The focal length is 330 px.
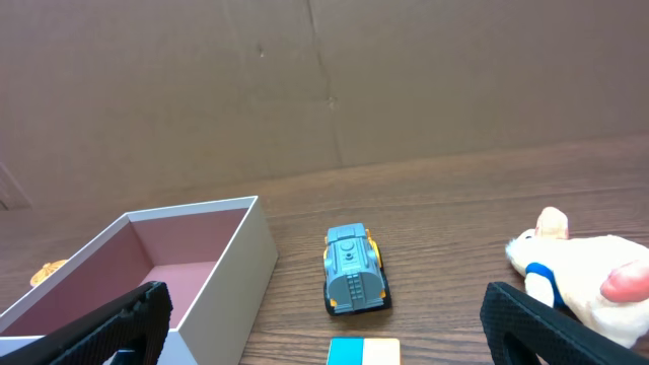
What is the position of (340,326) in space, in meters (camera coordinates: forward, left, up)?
(0.314, -0.018, -0.139)

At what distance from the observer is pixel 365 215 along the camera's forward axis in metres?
0.480

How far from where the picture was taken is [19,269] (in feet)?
1.811

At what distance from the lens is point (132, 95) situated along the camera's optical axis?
0.636m

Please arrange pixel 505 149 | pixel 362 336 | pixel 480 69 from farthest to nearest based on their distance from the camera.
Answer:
1. pixel 505 149
2. pixel 480 69
3. pixel 362 336

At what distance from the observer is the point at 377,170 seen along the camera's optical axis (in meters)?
0.609

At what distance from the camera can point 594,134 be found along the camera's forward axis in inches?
21.19

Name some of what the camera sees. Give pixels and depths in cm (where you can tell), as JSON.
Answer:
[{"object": "coloured cube", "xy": [364, 352]}, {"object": "plush duck", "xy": [587, 279], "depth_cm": 23.7}, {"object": "grey-and-yellow toy truck", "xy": [354, 268], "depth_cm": 28.5}]

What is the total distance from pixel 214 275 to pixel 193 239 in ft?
0.587

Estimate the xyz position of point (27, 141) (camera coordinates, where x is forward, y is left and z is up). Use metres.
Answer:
(0.729, 0.657, 0.089)

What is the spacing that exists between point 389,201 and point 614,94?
388mm

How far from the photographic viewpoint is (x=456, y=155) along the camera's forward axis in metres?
0.593

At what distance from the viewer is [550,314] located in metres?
0.070

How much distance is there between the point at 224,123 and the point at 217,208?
275mm

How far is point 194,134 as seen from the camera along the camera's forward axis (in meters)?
0.656

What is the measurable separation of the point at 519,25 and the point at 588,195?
0.863 feet

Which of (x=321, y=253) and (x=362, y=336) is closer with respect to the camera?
(x=362, y=336)

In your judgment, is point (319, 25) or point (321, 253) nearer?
point (321, 253)
